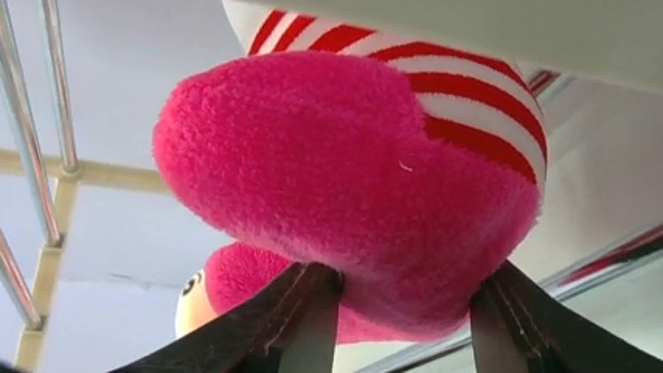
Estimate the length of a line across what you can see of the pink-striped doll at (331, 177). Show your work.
True span ≈ 6.7 cm
Edges: (159, 169), (542, 187)
Span in pixels = √((542 − 159)² + (187 − 169)²) = 383 px
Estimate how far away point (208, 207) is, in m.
0.105
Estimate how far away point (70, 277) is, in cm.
99.3
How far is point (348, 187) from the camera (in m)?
0.098
